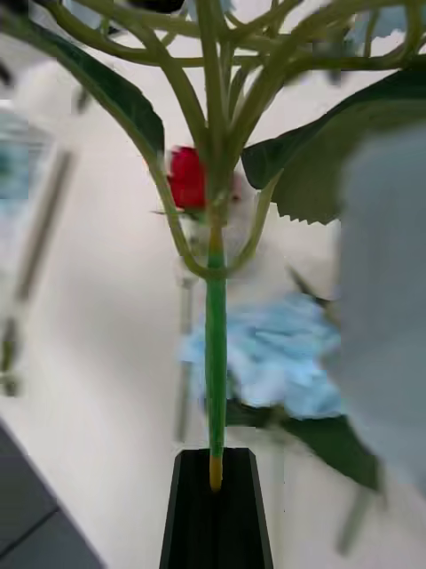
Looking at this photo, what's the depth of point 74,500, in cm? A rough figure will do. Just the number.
47
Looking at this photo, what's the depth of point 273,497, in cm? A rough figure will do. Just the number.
30
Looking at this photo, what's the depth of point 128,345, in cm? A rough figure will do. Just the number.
45
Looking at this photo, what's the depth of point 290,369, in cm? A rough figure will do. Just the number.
23
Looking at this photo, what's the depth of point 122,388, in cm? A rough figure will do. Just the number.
45
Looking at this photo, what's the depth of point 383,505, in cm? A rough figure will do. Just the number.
25
